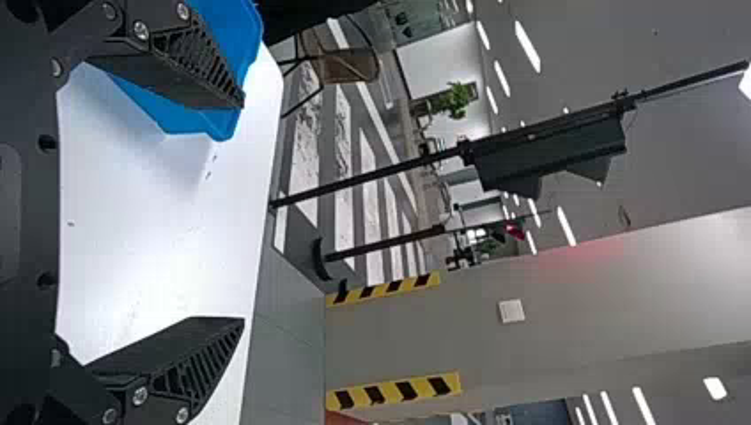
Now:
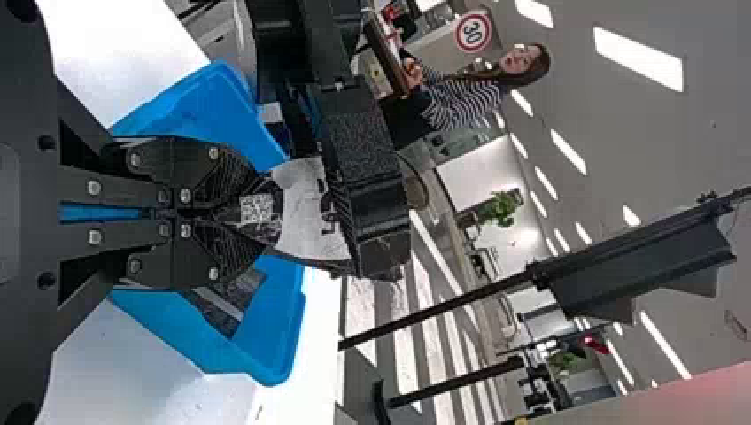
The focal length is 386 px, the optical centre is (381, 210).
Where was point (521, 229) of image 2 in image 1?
[472, 123]
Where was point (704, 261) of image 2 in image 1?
[602, 150]
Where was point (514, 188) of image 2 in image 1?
[471, 81]
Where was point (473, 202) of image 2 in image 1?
[429, 92]
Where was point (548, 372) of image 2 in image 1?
[472, 254]
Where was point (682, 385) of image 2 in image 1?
[568, 249]
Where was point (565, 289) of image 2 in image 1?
[487, 166]
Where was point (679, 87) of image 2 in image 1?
out of view
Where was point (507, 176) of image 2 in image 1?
[467, 68]
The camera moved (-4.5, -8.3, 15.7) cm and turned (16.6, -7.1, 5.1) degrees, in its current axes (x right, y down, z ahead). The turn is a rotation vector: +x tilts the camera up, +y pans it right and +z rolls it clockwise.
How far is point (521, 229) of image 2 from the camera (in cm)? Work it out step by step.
Match in image 1: (472, 123)
Lens distortion: small
Corrected for the turn = (472, 123) rotated by (-16.6, 7.1, -5.1) degrees = (518, 225)
Parallax in y = 225 - 229 = -4 px, too small to triangulate
Depth: about 666.3 cm
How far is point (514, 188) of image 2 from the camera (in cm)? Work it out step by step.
Match in image 1: (471, 81)
Lens distortion: small
Corrected for the turn = (471, 81) rotated by (-16.6, 7.1, -5.1) degrees = (510, 186)
Parallax in x = 510 - 514 = -4 px, too small to triangulate
Depth: about 670.8 cm
